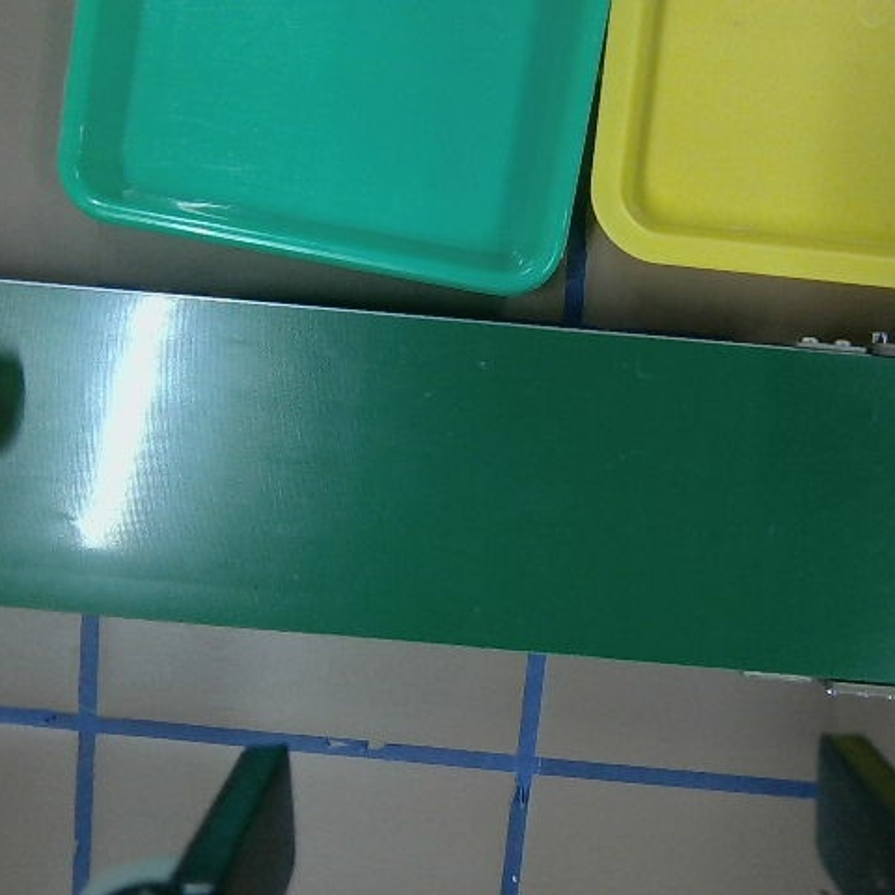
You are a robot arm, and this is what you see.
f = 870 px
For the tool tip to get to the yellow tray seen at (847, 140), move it 16.9 centimeters to the right, 18.0 centimeters up and 29.6 centimeters forward.
